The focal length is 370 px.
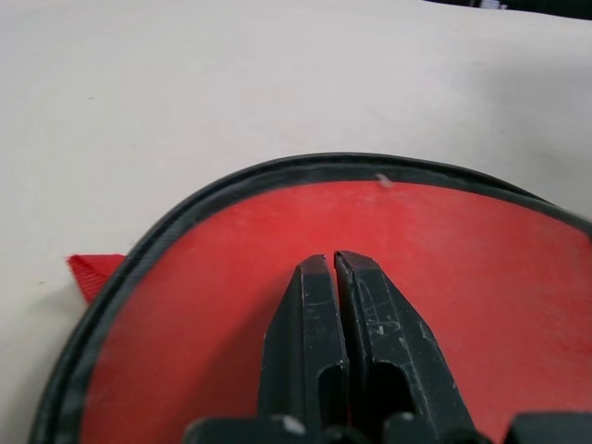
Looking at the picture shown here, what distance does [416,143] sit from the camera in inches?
7.24

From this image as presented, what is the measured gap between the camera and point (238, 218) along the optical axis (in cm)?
12.8

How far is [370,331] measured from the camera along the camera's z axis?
0.065 m

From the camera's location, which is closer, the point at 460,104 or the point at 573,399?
the point at 573,399

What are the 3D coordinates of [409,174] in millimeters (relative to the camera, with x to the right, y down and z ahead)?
(47, -22, 150)

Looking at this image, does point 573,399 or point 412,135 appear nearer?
point 573,399

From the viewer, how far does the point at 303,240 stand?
0.123m

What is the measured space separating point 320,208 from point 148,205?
0.064 meters

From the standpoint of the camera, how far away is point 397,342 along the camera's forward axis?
63mm

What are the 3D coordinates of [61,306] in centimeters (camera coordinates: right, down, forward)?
(-6.6, 2.3, 10.3)

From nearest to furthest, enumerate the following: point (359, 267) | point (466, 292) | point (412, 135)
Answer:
point (359, 267) < point (466, 292) < point (412, 135)

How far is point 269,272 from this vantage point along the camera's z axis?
0.115 metres

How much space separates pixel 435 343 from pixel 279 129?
0.465 feet

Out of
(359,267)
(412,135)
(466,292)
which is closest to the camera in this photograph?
(359,267)

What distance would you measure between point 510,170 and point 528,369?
0.106 metres

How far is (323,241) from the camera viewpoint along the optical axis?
0.399ft

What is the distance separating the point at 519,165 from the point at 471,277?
0.089m

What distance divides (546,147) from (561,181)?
2.9 centimetres

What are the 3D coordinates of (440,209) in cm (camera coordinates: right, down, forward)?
(5.7, -0.7, 14.1)

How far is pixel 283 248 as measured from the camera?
12.1 cm

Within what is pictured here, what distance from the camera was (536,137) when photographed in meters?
0.195
